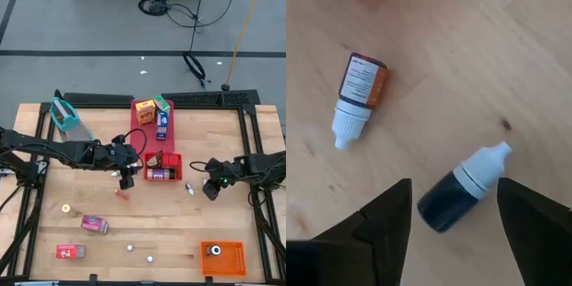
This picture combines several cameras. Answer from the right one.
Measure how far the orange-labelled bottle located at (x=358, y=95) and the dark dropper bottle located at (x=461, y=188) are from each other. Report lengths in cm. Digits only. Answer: 7
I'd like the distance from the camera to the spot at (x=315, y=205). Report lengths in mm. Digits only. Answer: 155
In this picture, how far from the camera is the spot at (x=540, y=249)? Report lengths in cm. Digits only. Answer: 7
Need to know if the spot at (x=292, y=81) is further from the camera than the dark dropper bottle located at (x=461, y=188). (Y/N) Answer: Y
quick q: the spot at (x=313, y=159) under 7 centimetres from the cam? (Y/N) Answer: N
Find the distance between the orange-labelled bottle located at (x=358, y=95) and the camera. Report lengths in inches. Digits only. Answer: 5
